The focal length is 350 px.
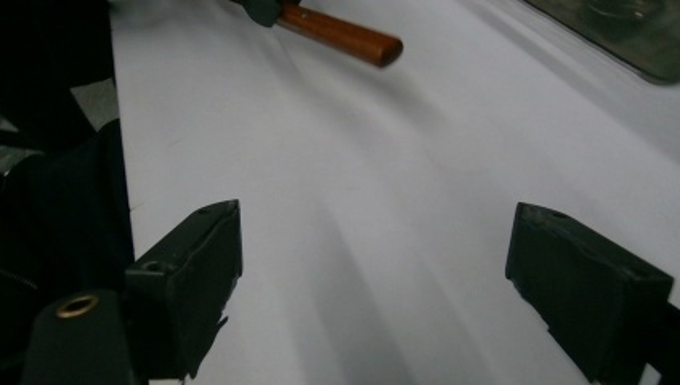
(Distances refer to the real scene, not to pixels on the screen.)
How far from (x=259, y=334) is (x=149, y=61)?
22.1 centimetres

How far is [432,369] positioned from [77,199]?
11.01 inches

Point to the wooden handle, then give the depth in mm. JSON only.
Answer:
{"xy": [345, 37], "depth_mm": 167}

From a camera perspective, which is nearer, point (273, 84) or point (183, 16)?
point (273, 84)

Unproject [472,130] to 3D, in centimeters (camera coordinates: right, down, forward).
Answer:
(6.6, -3.1, 17.2)

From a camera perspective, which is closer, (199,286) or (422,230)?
(199,286)

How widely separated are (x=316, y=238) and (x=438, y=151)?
7.2cm

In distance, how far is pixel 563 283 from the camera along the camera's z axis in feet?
0.245

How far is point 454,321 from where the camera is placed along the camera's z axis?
128 mm

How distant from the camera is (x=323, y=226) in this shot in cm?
15.8

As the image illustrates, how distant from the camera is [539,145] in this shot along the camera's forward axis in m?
0.161

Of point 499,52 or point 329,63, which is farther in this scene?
point 329,63

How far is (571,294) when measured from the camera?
0.073 m

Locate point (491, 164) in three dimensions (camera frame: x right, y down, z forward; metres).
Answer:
(0.071, -0.014, 0.160)

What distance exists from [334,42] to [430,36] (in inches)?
3.05

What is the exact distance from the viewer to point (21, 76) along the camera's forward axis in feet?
1.027

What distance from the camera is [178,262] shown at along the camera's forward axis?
6.4 cm

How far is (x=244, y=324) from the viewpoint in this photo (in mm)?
141
